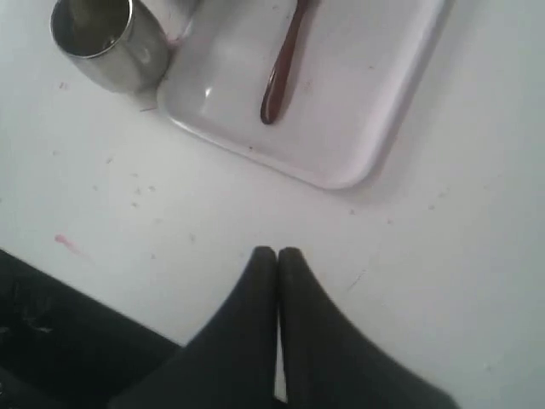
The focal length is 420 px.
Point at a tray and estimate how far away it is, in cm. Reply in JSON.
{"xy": [341, 163], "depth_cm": 34.6}
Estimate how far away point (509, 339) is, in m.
0.294
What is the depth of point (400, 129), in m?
0.346
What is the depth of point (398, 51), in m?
0.363
